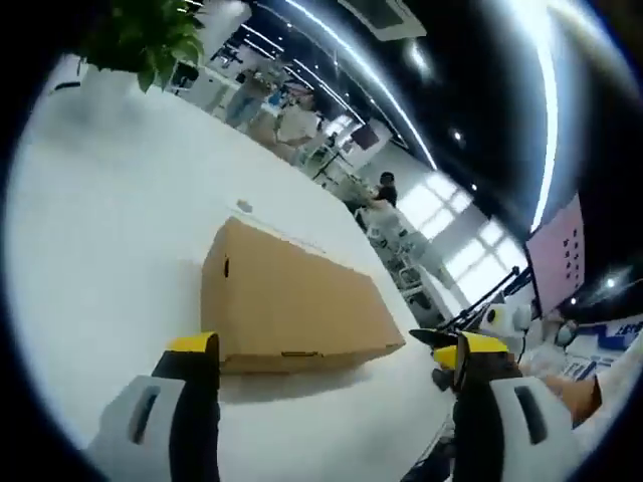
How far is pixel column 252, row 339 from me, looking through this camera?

I'd say 13.9 cm.

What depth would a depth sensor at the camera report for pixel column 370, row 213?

About 309.2 cm from the camera.

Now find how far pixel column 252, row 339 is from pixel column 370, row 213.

roughly 306.1 cm

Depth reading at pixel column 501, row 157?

Around 234.8 cm.

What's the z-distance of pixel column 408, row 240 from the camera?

Depth: 437.3 cm.

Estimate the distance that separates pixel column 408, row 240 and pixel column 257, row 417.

Just about 455.0 cm.

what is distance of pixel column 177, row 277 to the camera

Estimated at 20.4 cm.

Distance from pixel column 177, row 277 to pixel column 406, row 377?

approx 51.6 cm

